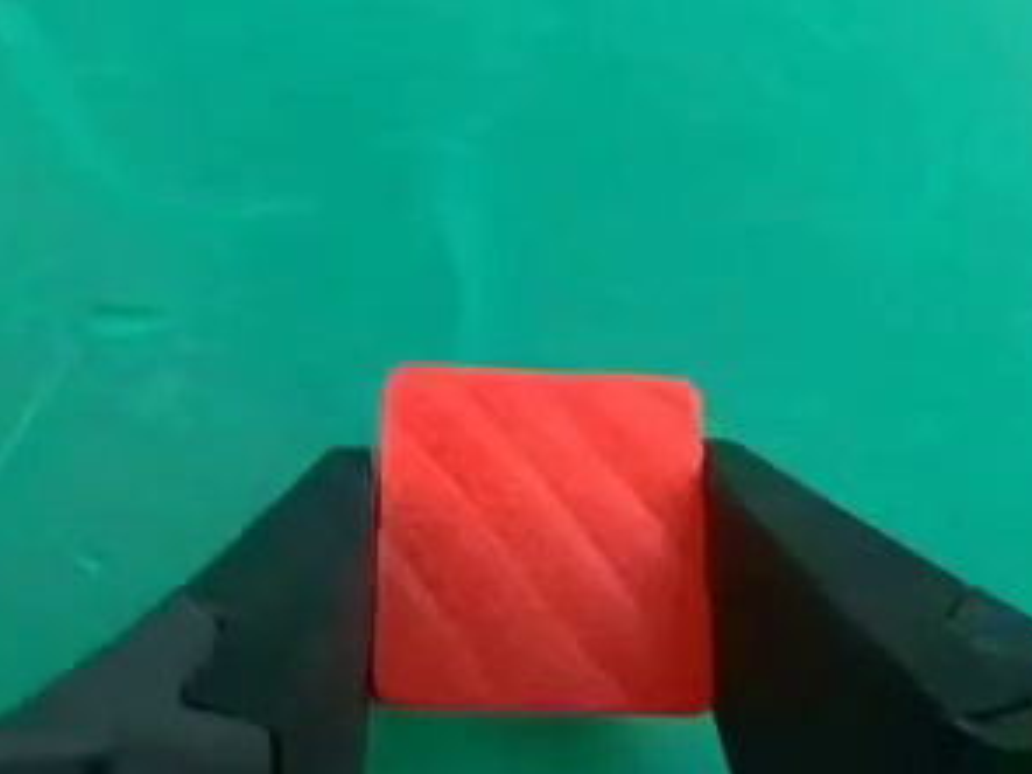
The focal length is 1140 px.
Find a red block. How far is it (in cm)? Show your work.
Location: (543, 618)
Edge pixels: (543, 376), (543, 712)
Apparent size = 712 - 376 = 336 px
Actual size ≈ 2.8 cm
Depth = focal length * actual size / apparent size = 1140 * 2.8 / 336 = 9.5 cm
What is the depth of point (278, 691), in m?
0.063
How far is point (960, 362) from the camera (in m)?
0.135
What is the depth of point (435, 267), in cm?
13.2
